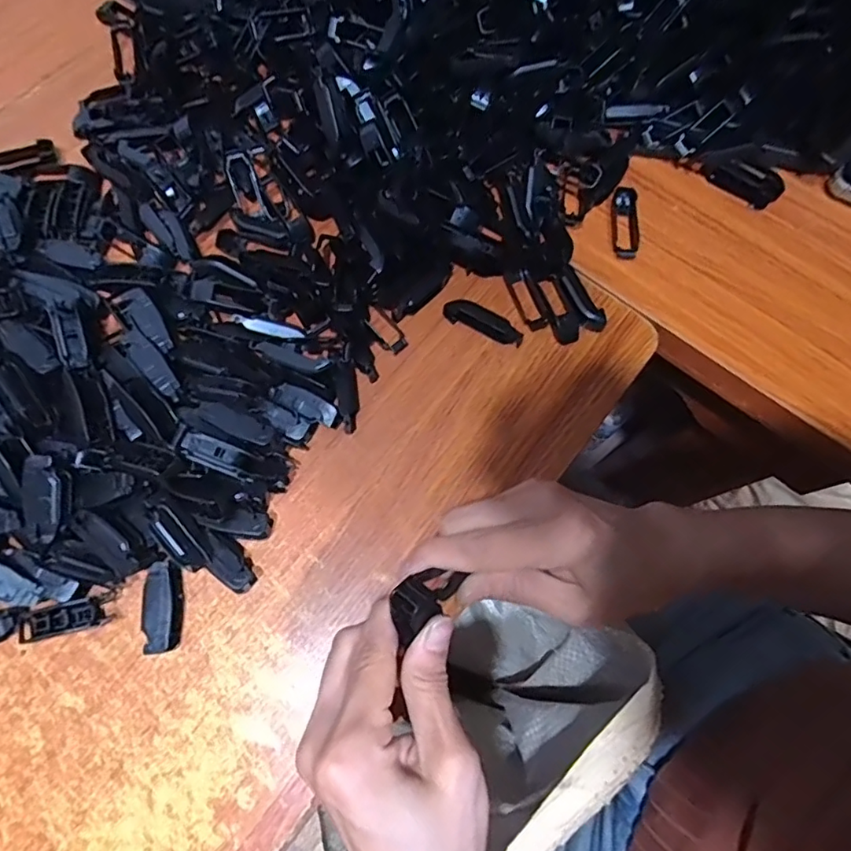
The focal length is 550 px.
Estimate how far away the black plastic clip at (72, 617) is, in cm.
31.3
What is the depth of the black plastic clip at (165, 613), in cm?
31.5
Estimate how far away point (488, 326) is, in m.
0.37
